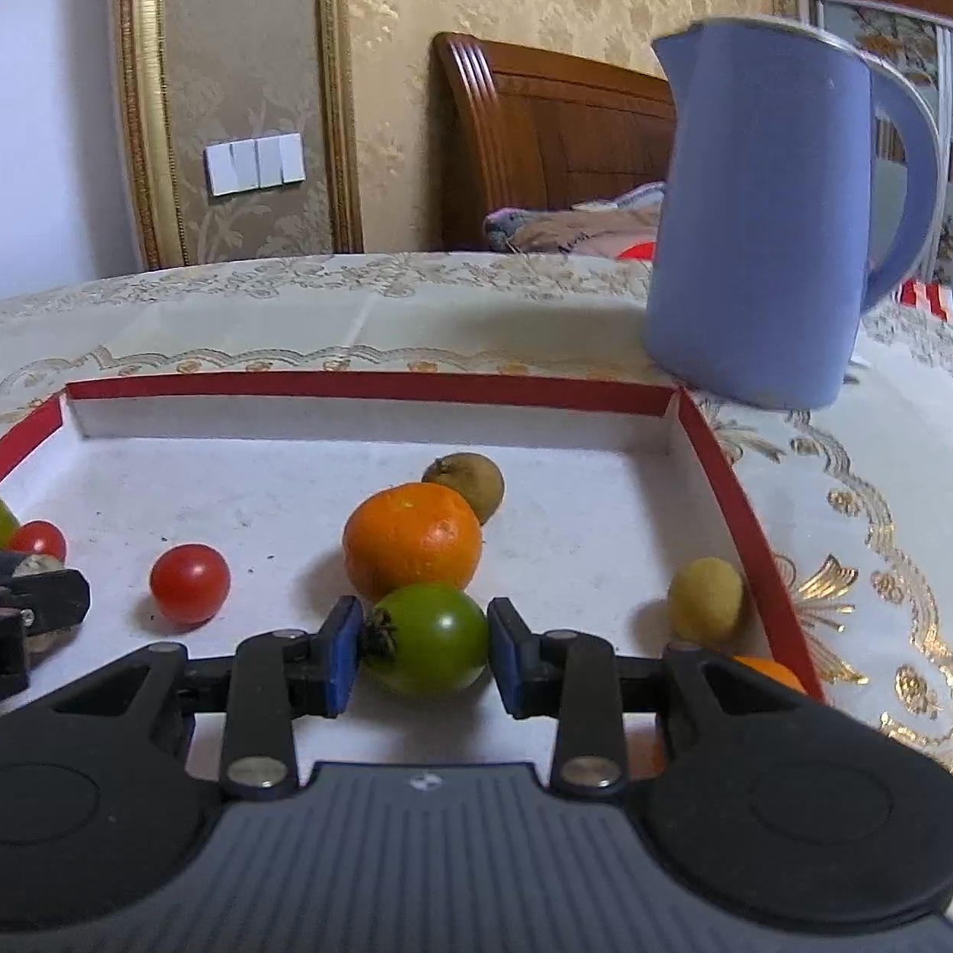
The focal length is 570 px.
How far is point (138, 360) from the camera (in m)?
0.374
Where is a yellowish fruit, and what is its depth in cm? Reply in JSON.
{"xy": [708, 588], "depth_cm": 15.6}
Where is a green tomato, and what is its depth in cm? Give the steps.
Position in the image: (425, 635)
Edges: (425, 584), (425, 694)
Size in the image = 694 - 584 = 110 px
Physical size ≈ 2.6 cm
Distance from the camera = focal length × physical size / size in the image = 570 × 2.6 / 110 = 13.5 cm
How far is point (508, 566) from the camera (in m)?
0.199
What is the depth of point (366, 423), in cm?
26.0
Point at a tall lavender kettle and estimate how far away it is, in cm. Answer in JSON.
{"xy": [763, 278], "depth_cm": 26.6}
